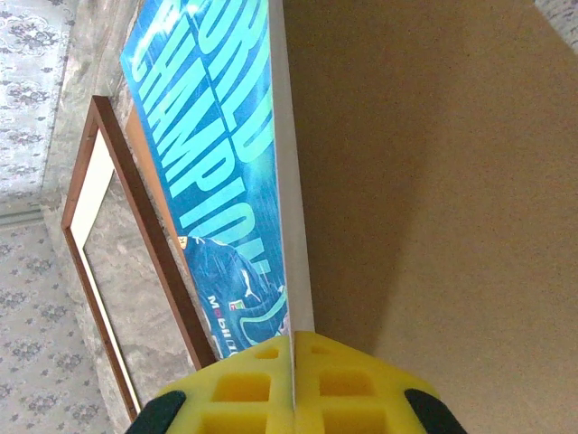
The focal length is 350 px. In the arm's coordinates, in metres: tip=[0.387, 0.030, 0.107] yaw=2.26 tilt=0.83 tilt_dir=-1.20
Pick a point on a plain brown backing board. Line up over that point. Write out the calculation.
Plain brown backing board: at (436, 108)
Where the gripper would land: (442, 264)
Error right in the image ≈ -0.006 m
Error up in the image ≈ 0.067 m
Image right, in the arm's axes = (cos(yaw), sin(yaw)) = (cos(2.26), sin(2.26)) = (-0.636, 0.772)
Image up, in the arm's axes = (-sin(yaw), cos(yaw)) = (-0.772, -0.636)
Move = error right × image right + error up × image up = -0.006 × (-0.636, 0.772) + 0.067 × (-0.772, -0.636) = (-0.048, -0.047) m
Target = tip + move = (0.387, 0.030) + (-0.048, -0.047) = (0.339, -0.017) m
Length of the move = √((-0.048)² + (-0.047)²) = 0.067 m
Lined up already (within 0.02 m)? 0.067 ≥ 0.02, so no
